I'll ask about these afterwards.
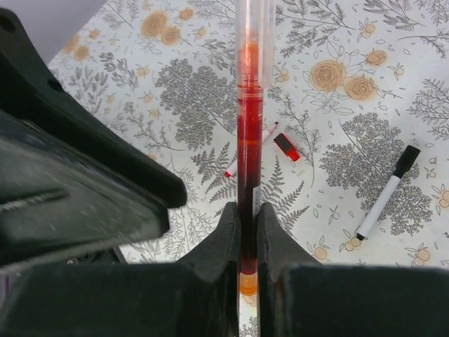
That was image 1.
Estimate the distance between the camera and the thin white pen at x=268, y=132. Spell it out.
fourteen inches
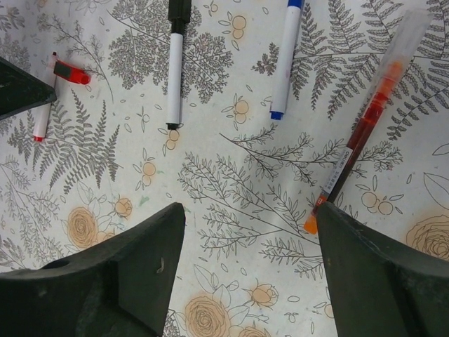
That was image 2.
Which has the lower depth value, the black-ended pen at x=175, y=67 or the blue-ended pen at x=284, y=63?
the blue-ended pen
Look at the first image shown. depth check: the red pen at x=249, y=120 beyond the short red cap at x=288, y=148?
nope
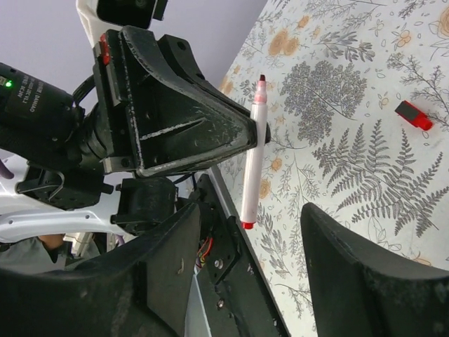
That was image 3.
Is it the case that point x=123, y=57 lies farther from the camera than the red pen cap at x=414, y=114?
nope
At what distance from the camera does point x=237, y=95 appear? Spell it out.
twenty-two inches
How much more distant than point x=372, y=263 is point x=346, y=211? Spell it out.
nine inches
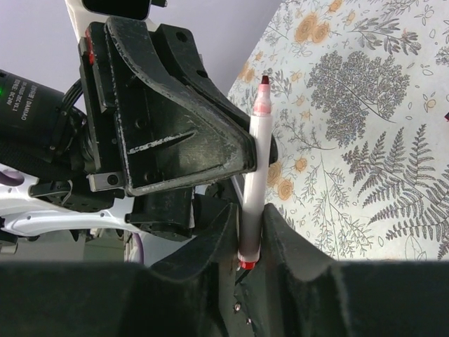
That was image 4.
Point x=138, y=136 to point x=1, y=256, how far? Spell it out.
thirty-one inches
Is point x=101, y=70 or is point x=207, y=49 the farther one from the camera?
point x=207, y=49
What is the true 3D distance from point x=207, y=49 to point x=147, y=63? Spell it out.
nineteen inches
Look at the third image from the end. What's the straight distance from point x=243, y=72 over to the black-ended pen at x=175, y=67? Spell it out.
two inches
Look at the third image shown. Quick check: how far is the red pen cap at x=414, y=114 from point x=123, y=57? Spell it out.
nine inches
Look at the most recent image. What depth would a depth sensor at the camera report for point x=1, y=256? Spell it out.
thirty inches
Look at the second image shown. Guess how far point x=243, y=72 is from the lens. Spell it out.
eight inches
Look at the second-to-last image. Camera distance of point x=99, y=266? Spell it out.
three inches
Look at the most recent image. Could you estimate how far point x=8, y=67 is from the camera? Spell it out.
twenty-two inches
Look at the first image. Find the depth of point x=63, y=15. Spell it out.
twenty-two inches
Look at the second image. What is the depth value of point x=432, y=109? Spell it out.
six inches
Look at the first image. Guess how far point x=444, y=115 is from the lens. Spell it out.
eleven inches
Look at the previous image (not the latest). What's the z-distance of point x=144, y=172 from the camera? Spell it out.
eight inches
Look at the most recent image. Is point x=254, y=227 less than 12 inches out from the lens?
yep
